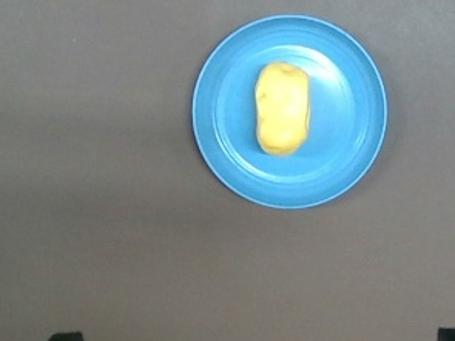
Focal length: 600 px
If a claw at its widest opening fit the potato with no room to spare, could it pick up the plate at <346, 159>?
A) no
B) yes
A

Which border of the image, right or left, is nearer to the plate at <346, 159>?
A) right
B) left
A

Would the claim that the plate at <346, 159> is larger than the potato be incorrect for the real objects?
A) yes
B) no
B

